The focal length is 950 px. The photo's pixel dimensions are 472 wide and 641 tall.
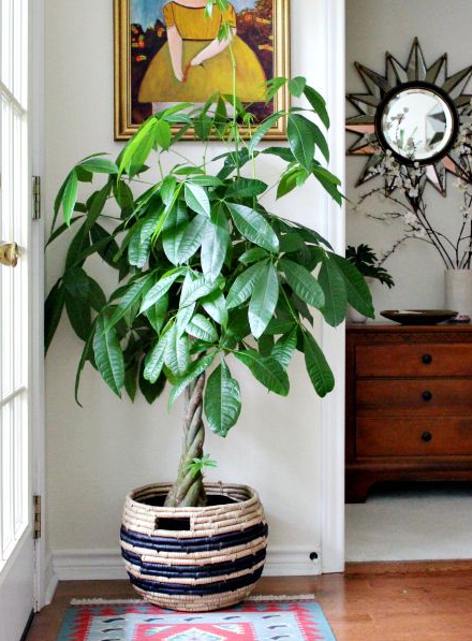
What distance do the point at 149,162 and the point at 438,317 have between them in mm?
1562

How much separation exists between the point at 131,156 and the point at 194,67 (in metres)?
0.67

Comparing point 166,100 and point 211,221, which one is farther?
point 166,100

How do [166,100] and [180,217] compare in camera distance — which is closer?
[180,217]

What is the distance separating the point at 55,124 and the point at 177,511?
3.82 ft

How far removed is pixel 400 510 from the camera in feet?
12.0

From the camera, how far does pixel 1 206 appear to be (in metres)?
2.12

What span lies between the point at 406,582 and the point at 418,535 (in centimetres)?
58

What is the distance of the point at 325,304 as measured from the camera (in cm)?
224

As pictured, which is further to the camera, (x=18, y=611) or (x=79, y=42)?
(x=79, y=42)

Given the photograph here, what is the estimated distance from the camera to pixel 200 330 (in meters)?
2.20

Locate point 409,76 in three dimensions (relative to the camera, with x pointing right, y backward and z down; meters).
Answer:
(0.77, -4.20, -1.08)

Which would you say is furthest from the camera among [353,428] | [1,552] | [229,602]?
[353,428]

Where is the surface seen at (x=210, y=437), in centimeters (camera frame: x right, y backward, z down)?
(-7, -279, 34)

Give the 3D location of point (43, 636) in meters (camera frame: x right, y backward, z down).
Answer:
(-0.46, -2.28, 0.76)

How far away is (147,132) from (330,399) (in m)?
1.01

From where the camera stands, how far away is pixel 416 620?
238 cm

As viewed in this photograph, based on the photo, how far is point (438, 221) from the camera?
13.8ft

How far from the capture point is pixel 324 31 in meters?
2.75

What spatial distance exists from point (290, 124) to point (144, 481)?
46.0 inches

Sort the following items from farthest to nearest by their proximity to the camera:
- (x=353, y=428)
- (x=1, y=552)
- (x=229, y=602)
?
(x=353, y=428), (x=229, y=602), (x=1, y=552)

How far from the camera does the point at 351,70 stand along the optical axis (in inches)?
165

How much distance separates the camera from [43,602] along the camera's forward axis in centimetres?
250
